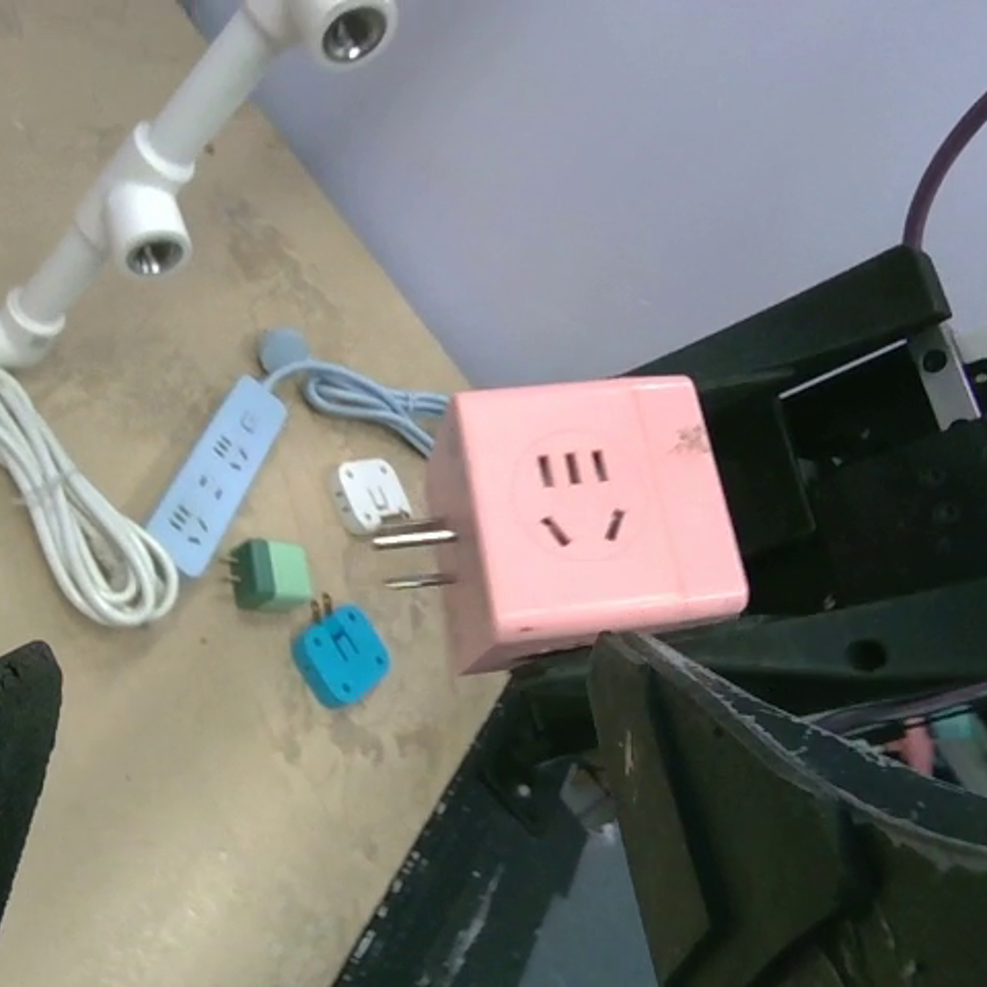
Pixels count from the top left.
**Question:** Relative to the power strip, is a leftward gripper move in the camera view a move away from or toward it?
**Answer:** Toward

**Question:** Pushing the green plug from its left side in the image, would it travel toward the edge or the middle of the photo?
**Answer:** The middle

